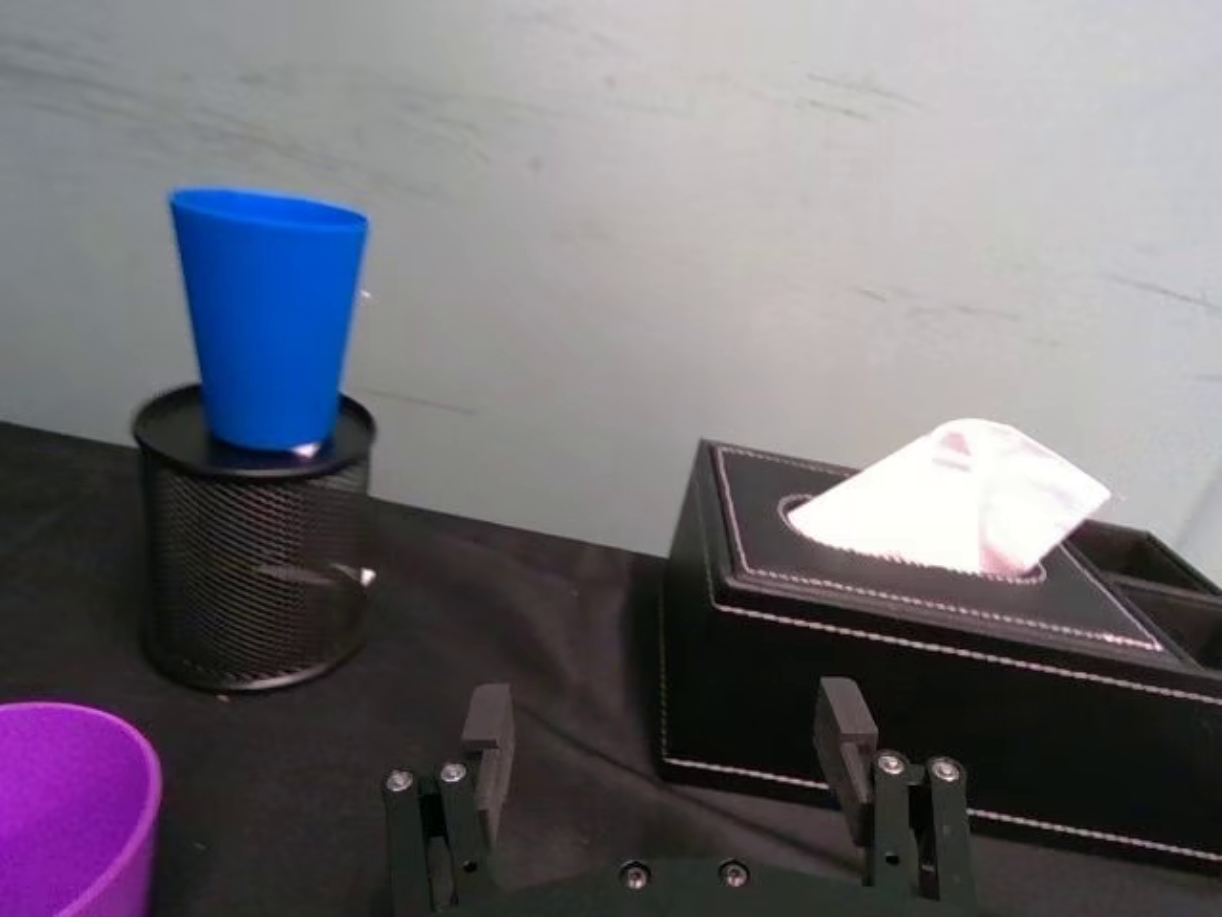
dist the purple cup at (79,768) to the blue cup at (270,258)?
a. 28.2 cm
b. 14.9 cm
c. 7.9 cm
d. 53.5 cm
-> b. 14.9 cm
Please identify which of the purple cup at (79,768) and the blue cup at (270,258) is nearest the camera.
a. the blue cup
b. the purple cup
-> b. the purple cup
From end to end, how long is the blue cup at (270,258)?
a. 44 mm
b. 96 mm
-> b. 96 mm
